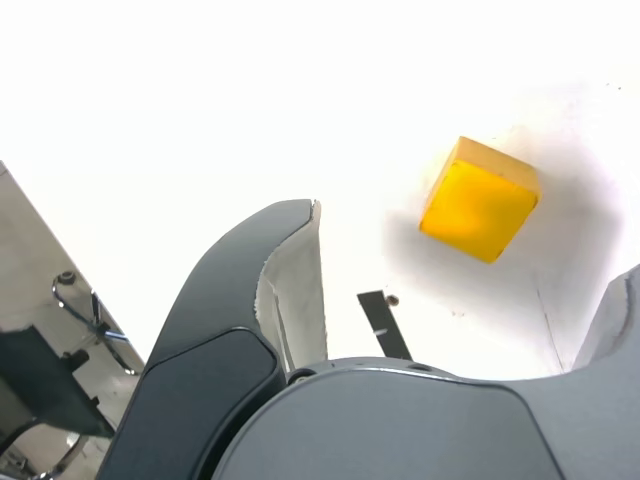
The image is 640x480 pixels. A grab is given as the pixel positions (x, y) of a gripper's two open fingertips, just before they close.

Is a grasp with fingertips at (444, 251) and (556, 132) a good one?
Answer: Yes

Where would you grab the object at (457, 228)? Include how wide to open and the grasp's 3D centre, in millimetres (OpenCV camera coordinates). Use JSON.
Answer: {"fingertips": [[421, 165], [534, 216]], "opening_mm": 63, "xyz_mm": [83, -26, 203]}

